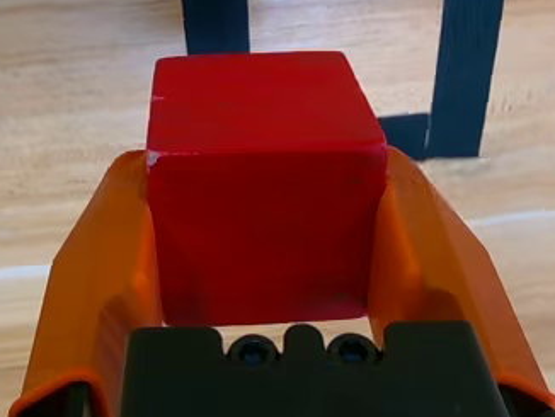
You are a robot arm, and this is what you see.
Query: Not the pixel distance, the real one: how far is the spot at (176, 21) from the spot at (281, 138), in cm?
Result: About 10.3 cm
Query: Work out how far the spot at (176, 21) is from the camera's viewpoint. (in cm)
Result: About 19.7 cm
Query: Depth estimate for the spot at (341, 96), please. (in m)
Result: About 0.122 m
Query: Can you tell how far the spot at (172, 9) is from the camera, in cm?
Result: About 19.5 cm
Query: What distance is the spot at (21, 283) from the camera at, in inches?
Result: About 9.6 in
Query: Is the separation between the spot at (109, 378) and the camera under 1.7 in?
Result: Nope
